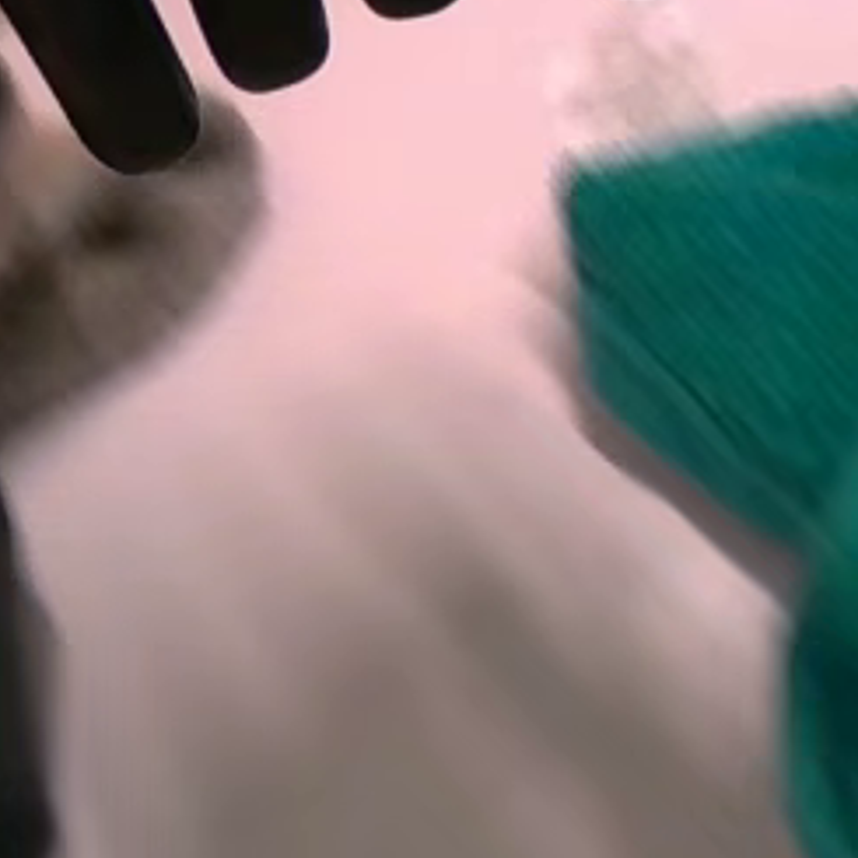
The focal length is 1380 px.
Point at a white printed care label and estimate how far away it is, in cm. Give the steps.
Location: (632, 92)
Endpoints: (556, 104), (707, 59)
Apparent span = √((707 − 556)² + (104 − 59)²) = 158 px
True span ≈ 4.5 cm
Depth = focal length × true span ÷ apparent span = 1380 × 4.5 ÷ 158 = 39.3 cm
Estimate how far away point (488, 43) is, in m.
0.45
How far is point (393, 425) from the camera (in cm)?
29.6
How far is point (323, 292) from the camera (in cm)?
34.6
